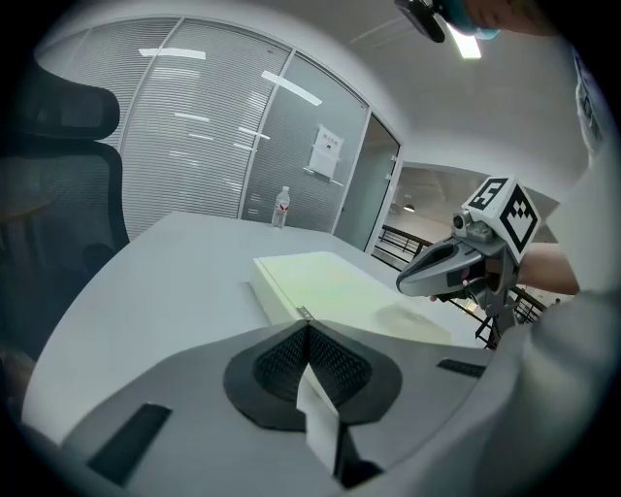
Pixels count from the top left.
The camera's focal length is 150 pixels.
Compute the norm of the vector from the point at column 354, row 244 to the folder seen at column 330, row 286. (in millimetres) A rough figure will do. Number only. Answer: 2205
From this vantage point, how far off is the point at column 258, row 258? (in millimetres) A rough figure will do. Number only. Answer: 264
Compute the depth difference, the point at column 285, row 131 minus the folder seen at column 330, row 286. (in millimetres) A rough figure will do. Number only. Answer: 808
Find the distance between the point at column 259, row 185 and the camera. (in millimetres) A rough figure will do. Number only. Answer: 1154
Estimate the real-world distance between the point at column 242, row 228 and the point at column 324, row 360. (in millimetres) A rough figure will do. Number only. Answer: 628
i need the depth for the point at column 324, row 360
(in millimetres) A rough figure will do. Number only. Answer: 81
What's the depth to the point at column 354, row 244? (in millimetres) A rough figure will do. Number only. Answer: 2325
